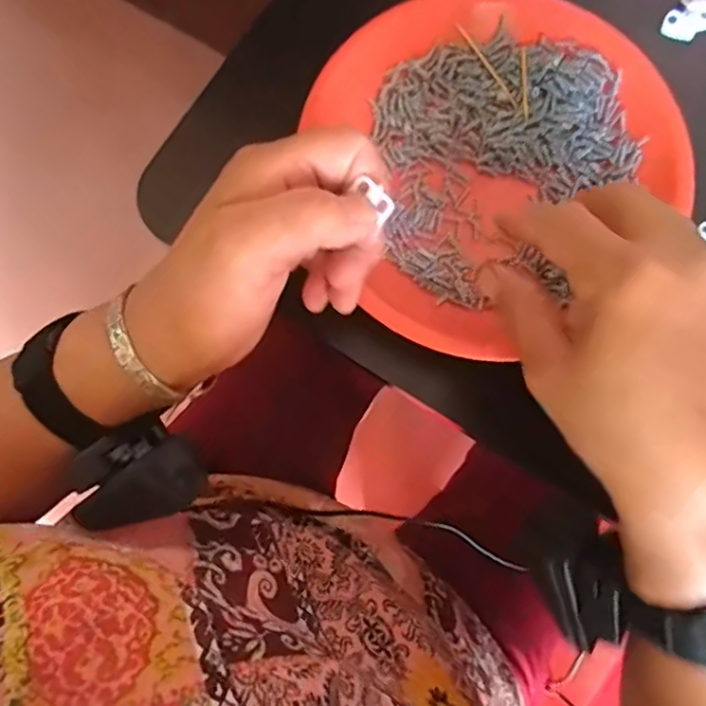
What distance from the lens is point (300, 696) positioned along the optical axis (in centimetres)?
21.5

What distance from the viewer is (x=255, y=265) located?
20.7 cm

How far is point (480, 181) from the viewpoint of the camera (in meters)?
0.332

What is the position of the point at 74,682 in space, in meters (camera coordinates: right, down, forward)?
(-0.088, 0.104, 0.189)

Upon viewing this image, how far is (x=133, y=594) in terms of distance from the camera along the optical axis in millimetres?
219

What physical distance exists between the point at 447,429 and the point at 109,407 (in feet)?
2.568

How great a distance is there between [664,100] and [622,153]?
0.030 m

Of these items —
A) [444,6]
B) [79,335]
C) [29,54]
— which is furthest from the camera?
[29,54]

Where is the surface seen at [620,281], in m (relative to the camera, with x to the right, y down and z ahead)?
(0.090, -0.024, 0.209)

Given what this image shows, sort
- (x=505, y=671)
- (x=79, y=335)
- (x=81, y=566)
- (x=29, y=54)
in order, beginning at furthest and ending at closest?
(x=29, y=54), (x=505, y=671), (x=79, y=335), (x=81, y=566)

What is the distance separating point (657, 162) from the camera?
320mm

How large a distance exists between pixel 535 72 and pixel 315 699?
321mm

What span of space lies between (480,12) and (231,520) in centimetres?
30.2

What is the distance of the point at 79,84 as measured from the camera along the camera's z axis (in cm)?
145.1

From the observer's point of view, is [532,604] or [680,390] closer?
[680,390]

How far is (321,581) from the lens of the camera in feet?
1.003

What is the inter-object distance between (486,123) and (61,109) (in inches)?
58.41

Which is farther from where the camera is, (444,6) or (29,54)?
(29,54)

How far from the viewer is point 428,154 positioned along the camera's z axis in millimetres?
332

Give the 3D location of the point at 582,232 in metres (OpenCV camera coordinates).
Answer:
(0.085, -0.044, 0.228)

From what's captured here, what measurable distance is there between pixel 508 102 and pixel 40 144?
159.3cm

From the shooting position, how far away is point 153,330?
0.228 metres

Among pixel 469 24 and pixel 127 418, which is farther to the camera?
pixel 469 24
